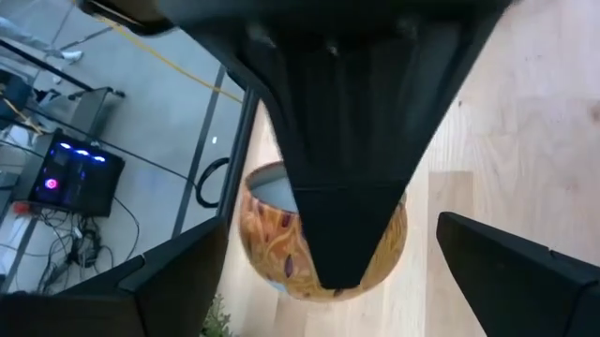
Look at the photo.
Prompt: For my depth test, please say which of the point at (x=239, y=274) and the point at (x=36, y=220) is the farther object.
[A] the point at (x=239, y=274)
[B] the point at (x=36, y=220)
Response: [B] the point at (x=36, y=220)

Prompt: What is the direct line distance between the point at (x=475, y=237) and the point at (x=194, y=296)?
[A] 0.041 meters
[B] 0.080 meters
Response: [B] 0.080 meters

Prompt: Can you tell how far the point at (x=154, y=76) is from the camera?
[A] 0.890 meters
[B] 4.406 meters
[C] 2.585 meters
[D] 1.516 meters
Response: [C] 2.585 meters

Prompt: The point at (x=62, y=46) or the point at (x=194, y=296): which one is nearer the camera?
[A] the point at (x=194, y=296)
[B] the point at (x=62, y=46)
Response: [A] the point at (x=194, y=296)

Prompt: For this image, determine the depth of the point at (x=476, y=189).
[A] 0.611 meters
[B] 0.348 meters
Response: [B] 0.348 meters

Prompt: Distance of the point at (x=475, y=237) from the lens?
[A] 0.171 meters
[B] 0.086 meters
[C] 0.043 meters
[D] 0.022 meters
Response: [B] 0.086 meters

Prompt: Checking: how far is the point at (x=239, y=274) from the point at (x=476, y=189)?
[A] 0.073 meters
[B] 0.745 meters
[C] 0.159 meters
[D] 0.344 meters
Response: [D] 0.344 meters

